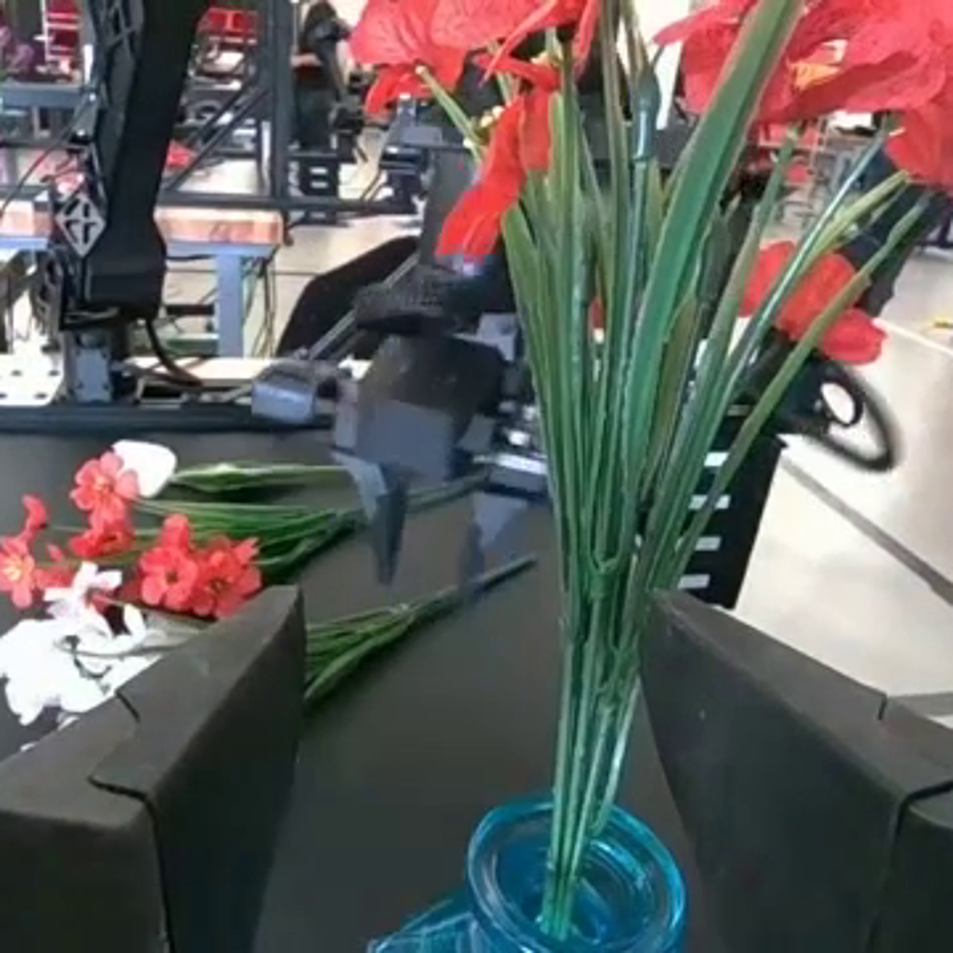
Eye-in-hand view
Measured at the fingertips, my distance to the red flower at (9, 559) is 378 mm.
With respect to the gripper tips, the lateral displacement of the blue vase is 38 mm to the right.
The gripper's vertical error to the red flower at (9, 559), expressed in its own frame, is 125 mm down.
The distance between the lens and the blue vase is 181 mm.
